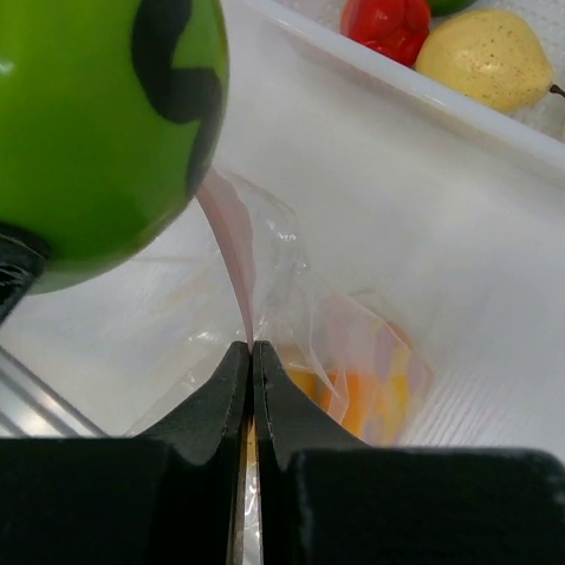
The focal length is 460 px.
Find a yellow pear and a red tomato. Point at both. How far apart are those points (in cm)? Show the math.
Yellow pear: pixel (485, 53), depth ≈ 29.9 cm
Red tomato: pixel (390, 26), depth ≈ 32.6 cm
Difference across the image ≈ 6.4 cm
Depth difference = 32.6 - 29.9 = 2.7 cm
Total distance = sqrt(difference across the image^2 + depth difference^2) = sqrt(6.4^2 + 2.7^2) = 6.9 cm
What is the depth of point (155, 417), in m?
0.392
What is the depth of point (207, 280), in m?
0.397
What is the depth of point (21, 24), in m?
0.060
